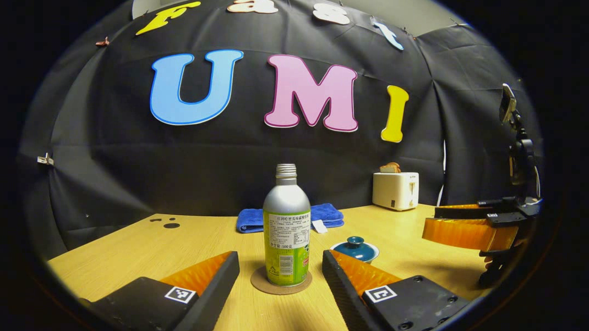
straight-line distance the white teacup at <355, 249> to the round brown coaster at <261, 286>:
16.2cm
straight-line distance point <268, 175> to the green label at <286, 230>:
41.4cm
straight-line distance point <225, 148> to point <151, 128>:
30.3cm
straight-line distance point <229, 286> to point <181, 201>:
55.7cm
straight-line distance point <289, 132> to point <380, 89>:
51.2cm
